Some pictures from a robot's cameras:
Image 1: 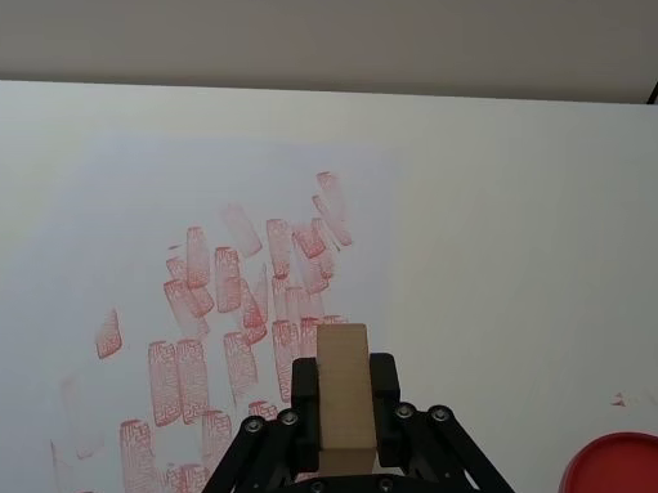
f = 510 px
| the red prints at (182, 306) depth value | 25 cm |
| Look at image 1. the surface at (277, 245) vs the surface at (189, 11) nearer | the surface at (277, 245) |
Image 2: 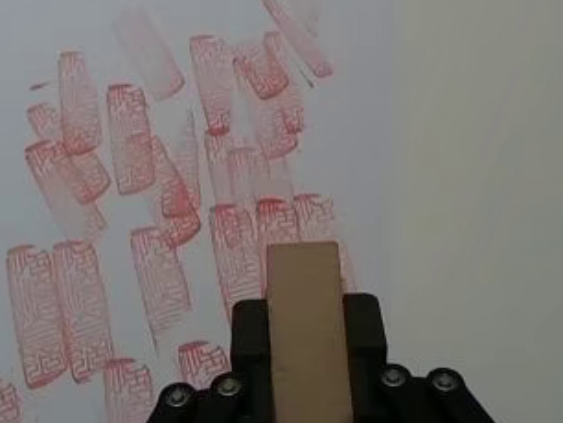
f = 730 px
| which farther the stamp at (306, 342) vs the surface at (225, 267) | the surface at (225, 267) |
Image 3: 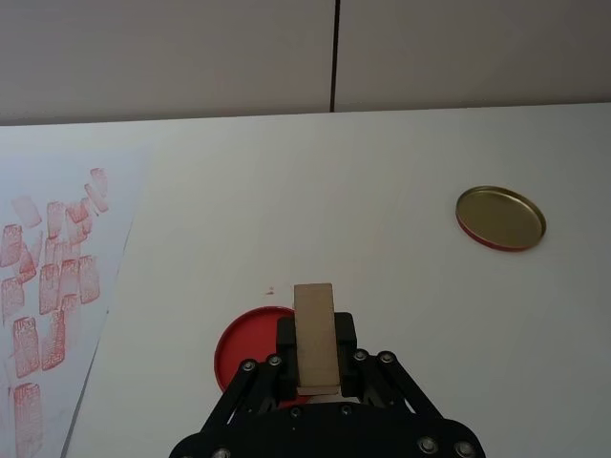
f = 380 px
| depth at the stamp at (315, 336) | 16 cm |
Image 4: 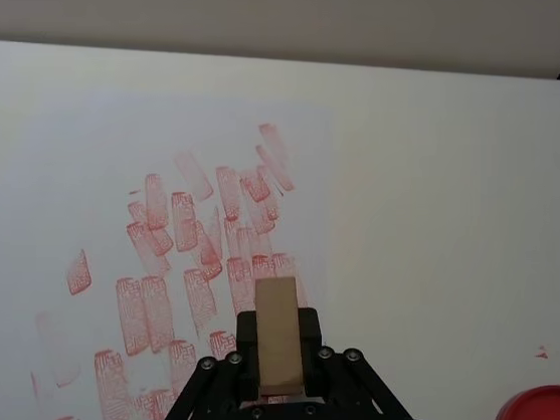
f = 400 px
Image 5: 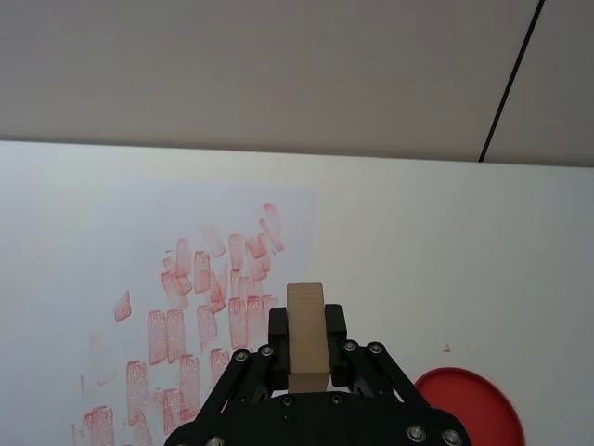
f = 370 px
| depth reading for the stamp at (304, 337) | 16 cm |
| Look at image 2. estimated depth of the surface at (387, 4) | 22 cm |
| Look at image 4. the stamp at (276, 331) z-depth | 16 cm |
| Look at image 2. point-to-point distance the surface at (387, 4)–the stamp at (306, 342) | 11 cm |
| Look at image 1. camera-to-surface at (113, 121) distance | 34 cm |
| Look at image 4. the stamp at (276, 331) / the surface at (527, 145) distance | 21 cm |
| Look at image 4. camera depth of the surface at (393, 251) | 22 cm |
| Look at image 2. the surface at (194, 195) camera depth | 20 cm |
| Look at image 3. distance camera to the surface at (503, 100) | 38 cm |
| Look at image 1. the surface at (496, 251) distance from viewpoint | 26 cm |
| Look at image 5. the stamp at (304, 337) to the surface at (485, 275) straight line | 18 cm |
